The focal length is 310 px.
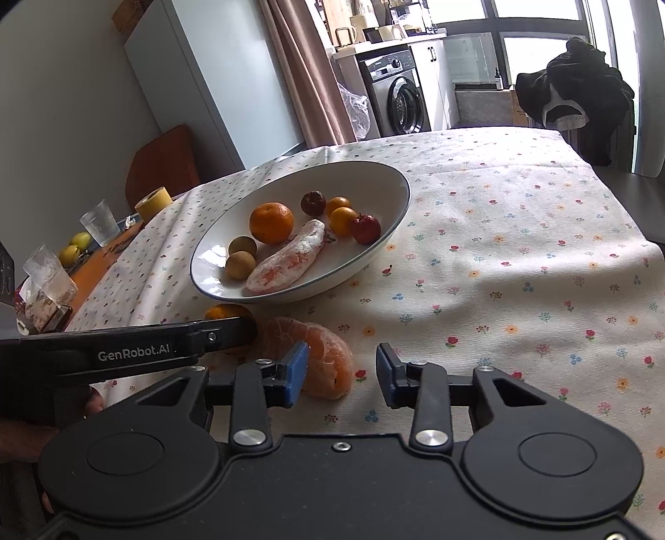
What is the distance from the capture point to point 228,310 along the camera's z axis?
20.2 cm

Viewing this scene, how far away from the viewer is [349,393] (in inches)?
6.61

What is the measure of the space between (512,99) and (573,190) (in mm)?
2209

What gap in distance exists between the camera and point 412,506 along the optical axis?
38 millimetres

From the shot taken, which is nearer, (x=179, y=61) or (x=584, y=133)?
(x=584, y=133)

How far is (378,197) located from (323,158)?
0.23m

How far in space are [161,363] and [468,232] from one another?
0.769 feet

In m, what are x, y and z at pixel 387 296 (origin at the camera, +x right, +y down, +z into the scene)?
(0.032, 0.016, 0.215)

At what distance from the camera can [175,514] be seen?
0.109 feet

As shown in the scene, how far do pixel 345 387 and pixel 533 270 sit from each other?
146mm

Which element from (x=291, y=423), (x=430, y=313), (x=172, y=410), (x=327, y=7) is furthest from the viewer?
(x=327, y=7)

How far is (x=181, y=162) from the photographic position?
1032 mm

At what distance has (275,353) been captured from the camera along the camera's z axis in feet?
0.62

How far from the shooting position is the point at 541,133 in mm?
356

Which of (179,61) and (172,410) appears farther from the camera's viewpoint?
(179,61)

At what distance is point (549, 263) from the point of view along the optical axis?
18.3cm

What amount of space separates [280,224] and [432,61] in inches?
93.18

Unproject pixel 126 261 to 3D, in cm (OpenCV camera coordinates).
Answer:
(-36.6, -2.2, 43.9)

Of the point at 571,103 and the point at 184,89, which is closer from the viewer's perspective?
the point at 571,103

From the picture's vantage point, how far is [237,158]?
102.9cm

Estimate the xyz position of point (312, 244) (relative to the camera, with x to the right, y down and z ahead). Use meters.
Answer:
(-0.023, -0.024, 0.252)

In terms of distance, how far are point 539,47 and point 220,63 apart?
2.44 metres

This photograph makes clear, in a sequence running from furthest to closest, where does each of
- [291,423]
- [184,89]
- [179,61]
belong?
[184,89], [179,61], [291,423]
